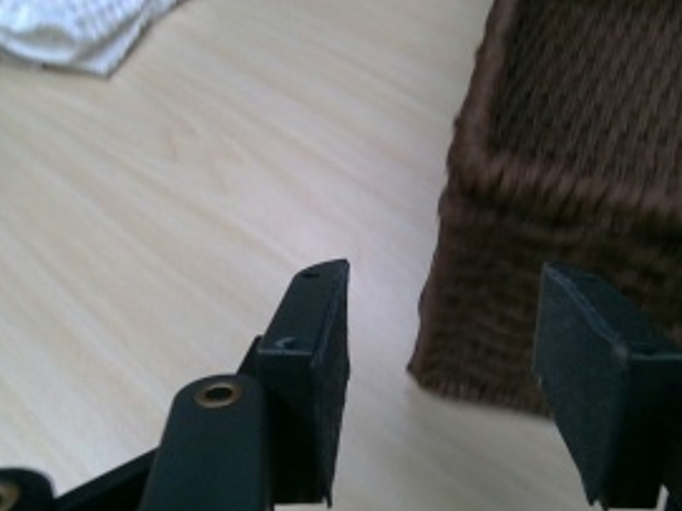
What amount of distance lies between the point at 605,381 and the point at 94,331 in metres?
0.23

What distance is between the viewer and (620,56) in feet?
1.13

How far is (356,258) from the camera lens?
0.26 m

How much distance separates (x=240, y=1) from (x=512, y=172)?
1.129 ft

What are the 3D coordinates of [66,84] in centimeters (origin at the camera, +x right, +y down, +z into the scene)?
(-17.1, -10.8, 36.0)

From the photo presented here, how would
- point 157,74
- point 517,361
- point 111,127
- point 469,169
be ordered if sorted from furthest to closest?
point 157,74
point 111,127
point 517,361
point 469,169

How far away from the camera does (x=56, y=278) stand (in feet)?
0.87

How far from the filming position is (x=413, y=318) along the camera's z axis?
0.795 ft

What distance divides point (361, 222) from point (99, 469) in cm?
15.5

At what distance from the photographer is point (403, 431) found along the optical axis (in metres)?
0.21

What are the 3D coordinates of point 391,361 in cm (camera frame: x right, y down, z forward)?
(2.2, 4.5, 23.1)

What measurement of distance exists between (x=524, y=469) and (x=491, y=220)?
0.356 ft

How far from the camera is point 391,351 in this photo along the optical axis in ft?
0.77

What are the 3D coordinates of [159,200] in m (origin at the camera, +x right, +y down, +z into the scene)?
(-0.093, -0.029, 0.295)

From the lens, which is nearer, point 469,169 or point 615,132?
point 469,169

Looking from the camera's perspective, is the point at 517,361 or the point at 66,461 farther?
the point at 66,461

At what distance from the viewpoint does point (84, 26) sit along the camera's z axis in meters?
0.35

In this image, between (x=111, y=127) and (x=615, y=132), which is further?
(x=111, y=127)

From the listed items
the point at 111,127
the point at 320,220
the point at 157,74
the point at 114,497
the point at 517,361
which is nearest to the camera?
the point at 114,497

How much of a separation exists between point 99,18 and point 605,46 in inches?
13.03

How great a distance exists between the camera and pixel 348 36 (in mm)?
381

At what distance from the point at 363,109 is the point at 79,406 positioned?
8.56 inches

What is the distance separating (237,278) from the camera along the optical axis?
0.857 feet
